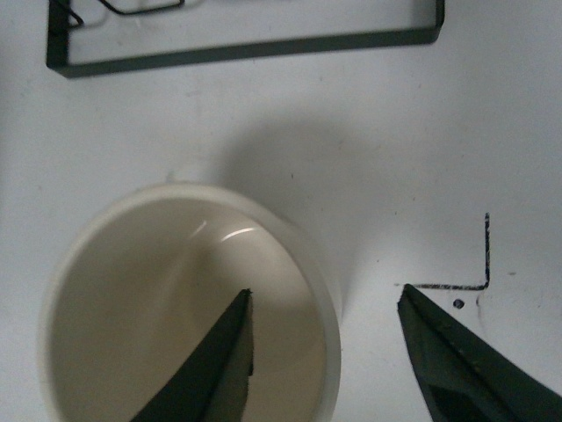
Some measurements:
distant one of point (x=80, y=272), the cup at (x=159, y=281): The cup at (x=159, y=281)
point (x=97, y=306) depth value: 12.2 centimeters
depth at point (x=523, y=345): 15.7 centimeters
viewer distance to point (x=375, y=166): 17.6 centimeters
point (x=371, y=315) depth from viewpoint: 17.1 centimeters
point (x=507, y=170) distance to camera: 16.3 centimeters
